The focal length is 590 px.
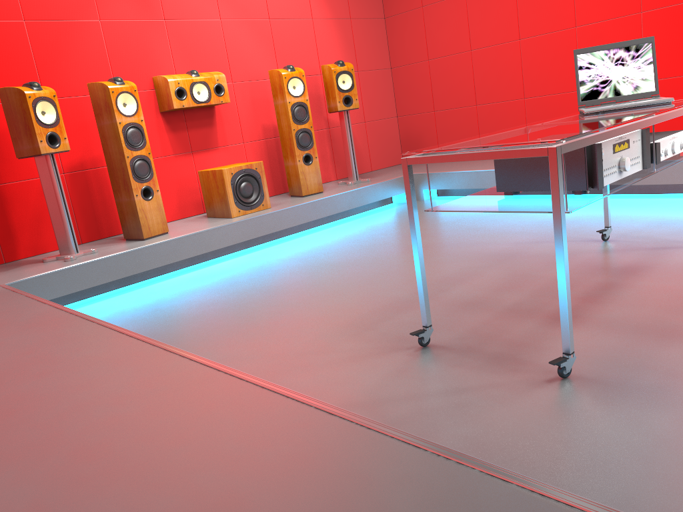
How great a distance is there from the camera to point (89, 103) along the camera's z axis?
4.15m

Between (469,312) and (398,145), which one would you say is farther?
(398,145)

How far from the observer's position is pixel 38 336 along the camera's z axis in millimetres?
2100

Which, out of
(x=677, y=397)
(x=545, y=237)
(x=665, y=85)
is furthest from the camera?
(x=665, y=85)

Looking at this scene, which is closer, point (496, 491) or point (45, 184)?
point (496, 491)

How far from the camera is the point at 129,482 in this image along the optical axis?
3.56 ft

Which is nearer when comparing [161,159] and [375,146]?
[161,159]

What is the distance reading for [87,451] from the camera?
122 cm

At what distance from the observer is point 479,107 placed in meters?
5.58

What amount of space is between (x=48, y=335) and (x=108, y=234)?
92.2 inches

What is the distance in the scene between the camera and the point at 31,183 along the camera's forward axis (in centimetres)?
392

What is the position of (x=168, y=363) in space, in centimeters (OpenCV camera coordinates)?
(-48, 30, 164)

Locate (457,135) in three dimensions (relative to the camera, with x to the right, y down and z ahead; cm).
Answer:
(115, -119, 584)

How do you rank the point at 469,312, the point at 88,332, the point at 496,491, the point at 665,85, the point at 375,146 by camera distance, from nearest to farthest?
the point at 496,491
the point at 88,332
the point at 469,312
the point at 665,85
the point at 375,146

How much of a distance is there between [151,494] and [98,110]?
3.31 meters

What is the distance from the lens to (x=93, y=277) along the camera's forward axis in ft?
11.4

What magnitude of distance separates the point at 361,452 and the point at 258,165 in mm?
3564

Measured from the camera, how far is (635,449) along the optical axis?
1360 millimetres

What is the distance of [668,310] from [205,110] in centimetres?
375

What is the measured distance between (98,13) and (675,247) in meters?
3.92

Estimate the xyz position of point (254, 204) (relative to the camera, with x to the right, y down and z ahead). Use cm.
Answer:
(-65, -38, 440)

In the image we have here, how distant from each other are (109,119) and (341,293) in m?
1.99

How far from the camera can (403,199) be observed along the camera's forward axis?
17.6 ft
